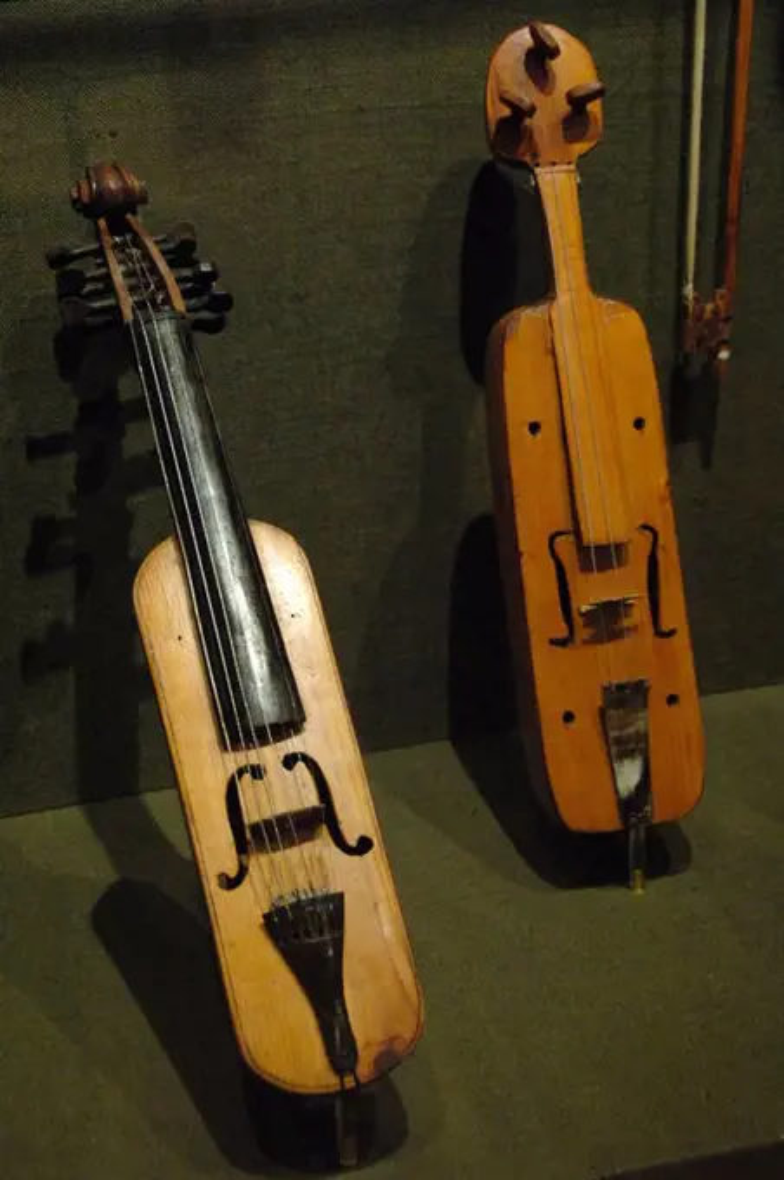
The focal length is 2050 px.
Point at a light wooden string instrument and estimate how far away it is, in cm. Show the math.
Pixel: (250, 700)
Endpoints: (111, 165), (347, 1158)
Apparent size = sqrt((347 - 111)^2 + (1158 - 165)^2) = 1021 px
Real size: about 62.8 cm
Depth = focal length * real size / apparent size = 2050 * 62.8 / 1021 = 126.1 cm
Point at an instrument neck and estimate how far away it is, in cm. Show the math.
Pixel: (214, 544)
Endpoints: (155, 311), (266, 738)
Apparent size = sqrt((266 - 155)^2 + (738 - 311)^2) = 441 px
Real size: about 27.6 cm
Depth = focal length * real size / apparent size = 2050 * 27.6 / 441 = 128.3 cm
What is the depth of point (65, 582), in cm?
156.1
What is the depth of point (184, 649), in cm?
127.8
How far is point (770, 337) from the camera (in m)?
1.631
